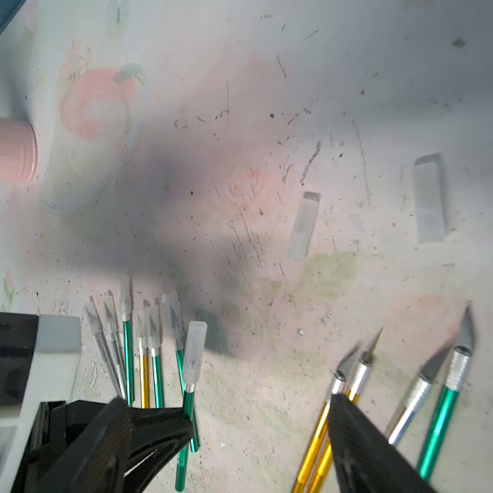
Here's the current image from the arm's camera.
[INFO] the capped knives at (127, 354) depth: 13.4 inches
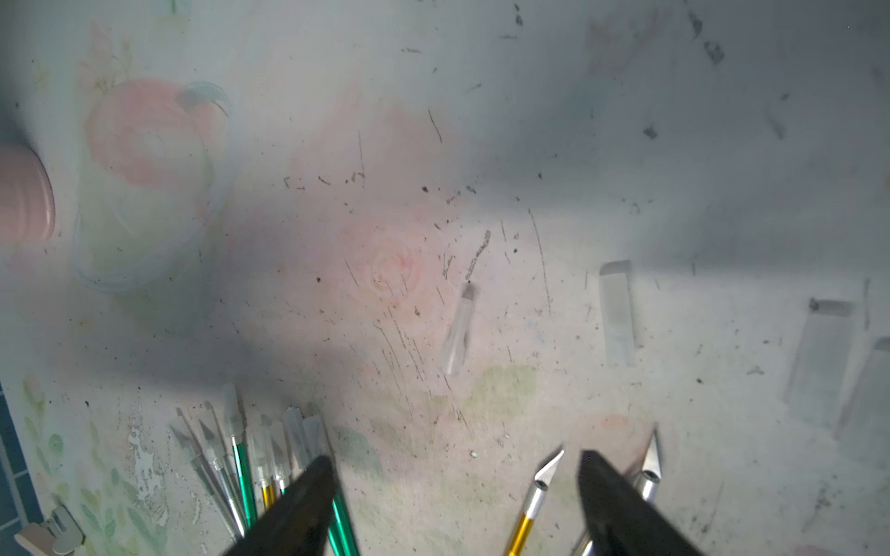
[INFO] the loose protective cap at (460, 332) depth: 7.2 inches
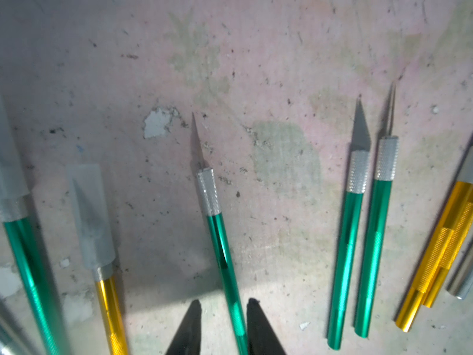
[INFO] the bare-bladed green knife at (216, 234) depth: 3.8 inches
